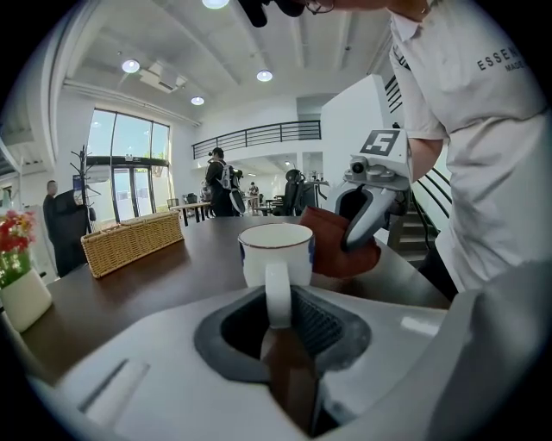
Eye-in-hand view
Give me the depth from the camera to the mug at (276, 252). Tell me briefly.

Estimated at 4.2 inches.

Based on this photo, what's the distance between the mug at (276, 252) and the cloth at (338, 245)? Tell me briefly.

It comes to 3.0 inches.

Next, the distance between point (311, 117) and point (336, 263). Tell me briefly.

Roughly 212.0 inches in a straight line.

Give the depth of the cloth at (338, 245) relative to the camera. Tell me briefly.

Its depth is about 5.5 inches.

